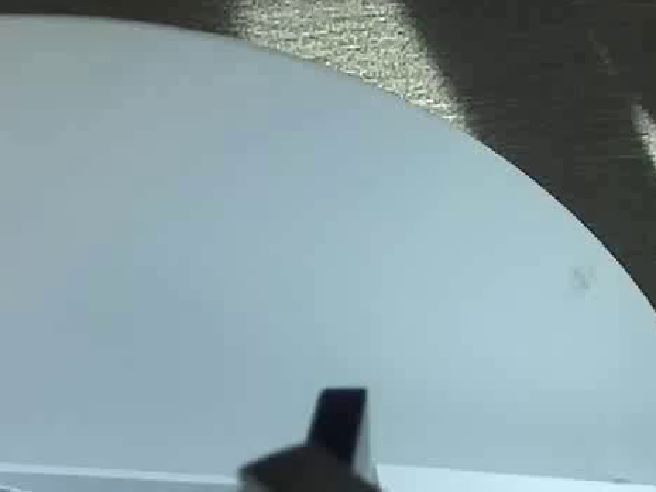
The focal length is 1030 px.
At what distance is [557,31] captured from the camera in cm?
139.0

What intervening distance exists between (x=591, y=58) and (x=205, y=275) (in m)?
0.903

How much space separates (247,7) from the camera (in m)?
1.345

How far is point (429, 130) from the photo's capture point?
2.147 ft

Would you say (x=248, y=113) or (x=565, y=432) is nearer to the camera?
(x=248, y=113)

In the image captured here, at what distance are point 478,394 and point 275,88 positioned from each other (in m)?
0.253

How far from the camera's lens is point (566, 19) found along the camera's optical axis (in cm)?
138.5

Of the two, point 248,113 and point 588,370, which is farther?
point 588,370

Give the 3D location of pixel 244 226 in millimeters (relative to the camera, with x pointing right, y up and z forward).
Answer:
(-51, 12, 661)

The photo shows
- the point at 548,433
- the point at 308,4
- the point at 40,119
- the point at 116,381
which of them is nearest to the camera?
the point at 40,119

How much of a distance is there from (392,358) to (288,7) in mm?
759

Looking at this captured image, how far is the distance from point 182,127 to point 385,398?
227 mm

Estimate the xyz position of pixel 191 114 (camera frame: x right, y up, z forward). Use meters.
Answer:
(-0.080, 0.078, 0.636)

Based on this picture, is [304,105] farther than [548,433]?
No

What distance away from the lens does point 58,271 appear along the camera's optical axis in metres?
0.659

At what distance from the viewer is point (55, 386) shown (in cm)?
68.3

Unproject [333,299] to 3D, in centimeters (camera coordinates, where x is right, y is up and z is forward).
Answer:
(0.5, -3.5, 68.2)

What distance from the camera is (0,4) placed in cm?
132.0

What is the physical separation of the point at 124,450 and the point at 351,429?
1.924ft

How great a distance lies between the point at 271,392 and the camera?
698 mm

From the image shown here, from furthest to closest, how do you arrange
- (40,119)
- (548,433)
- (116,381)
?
1. (548,433)
2. (116,381)
3. (40,119)

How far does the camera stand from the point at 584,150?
144.9 centimetres

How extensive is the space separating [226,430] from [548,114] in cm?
86.9
